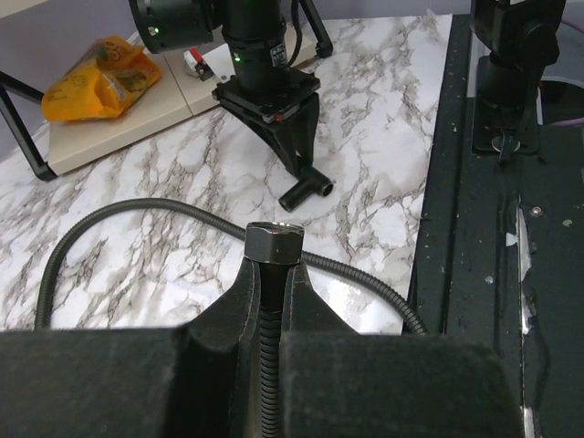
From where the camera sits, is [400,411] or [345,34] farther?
[345,34]

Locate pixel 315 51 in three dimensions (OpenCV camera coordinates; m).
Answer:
(0.035, -0.289, 0.598)

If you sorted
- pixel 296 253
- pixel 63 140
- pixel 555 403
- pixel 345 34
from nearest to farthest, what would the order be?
pixel 296 253
pixel 555 403
pixel 63 140
pixel 345 34

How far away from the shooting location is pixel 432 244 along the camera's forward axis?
1.217ft

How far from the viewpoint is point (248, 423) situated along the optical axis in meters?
0.070

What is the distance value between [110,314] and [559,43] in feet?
2.332

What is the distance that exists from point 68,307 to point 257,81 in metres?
0.333

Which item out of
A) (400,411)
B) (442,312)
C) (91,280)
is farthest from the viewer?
(91,280)

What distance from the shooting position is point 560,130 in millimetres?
421

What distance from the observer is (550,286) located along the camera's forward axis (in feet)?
1.047

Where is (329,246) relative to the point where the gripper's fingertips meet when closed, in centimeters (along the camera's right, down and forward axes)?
(4.5, 0.7, 24.3)

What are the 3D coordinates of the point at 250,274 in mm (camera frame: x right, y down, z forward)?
(-15, 17, 122)

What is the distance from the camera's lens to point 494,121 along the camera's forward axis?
0.441 metres

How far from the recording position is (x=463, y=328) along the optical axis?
31.5cm

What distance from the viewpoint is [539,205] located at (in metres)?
0.369

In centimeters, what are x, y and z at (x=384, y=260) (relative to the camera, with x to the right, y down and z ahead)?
(9.3, 3.8, 37.0)

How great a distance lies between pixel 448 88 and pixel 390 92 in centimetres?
8.2

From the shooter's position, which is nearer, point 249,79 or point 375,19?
point 249,79

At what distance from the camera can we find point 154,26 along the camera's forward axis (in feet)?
0.994

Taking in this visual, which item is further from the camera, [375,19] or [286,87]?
[375,19]

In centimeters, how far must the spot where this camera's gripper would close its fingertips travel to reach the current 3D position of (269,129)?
25.4

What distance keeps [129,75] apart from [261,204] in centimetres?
34.5

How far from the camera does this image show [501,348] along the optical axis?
0.983 ft

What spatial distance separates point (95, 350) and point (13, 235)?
23.82 inches

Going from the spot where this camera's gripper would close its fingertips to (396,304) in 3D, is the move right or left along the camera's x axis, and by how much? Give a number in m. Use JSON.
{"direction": "right", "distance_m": 0.100}

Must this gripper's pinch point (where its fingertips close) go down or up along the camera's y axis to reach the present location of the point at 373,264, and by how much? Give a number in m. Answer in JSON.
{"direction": "down", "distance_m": 0.023}

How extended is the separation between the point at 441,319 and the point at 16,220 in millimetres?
584
